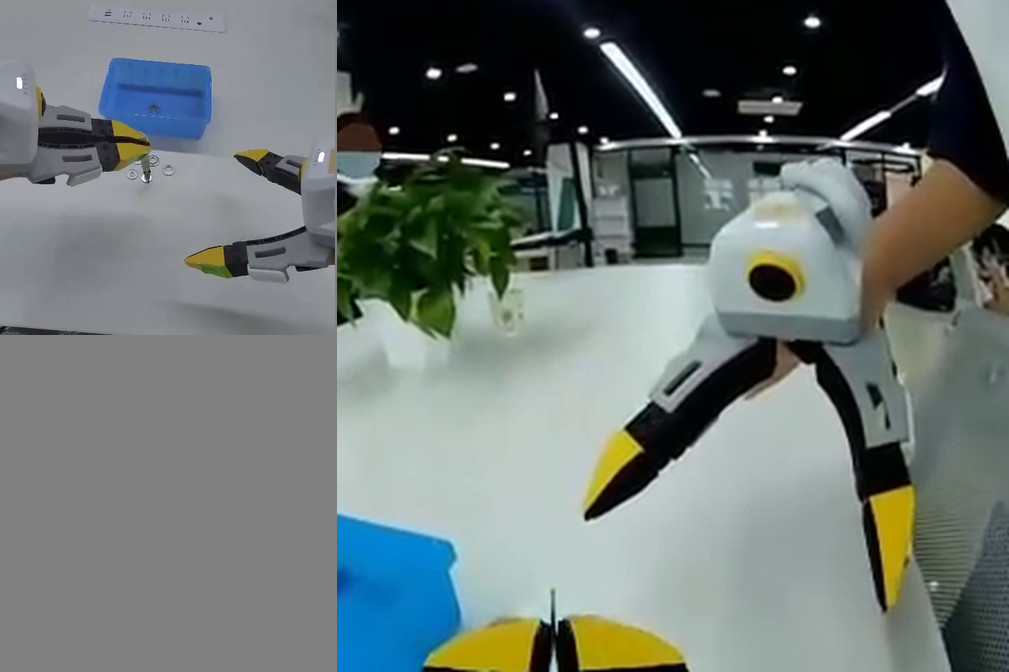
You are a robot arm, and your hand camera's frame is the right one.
Q1. Can you measure the leafy potted plant at column 411, row 256 to the point at column 645, row 338?
A1. approx 40.0 centimeters

Q2. How much depth separates the leafy potted plant at column 411, row 256 from the person at column 342, row 193?
A2. Looks like 61.5 centimeters.

Q3. camera to the point at column 342, row 442 distance pls
A3. Looks like 41.0 centimeters.

Q4. Give the 3D distance separating the person at column 342, row 193 and the point at column 813, row 666.
A4. Just about 160.9 centimeters.

Q5. Could you figure out which of the point at column 813, row 666 and the point at column 372, row 313 is farther away?
A5. Looks like the point at column 372, row 313.

Q6. How much more remote from the camera is the point at column 700, row 237 than the point at column 645, row 338?
A6. About 511.2 centimeters.

Q7. Find the distance between the point at column 342, row 442 and the point at column 372, row 313.
A7. approx 28.7 centimeters

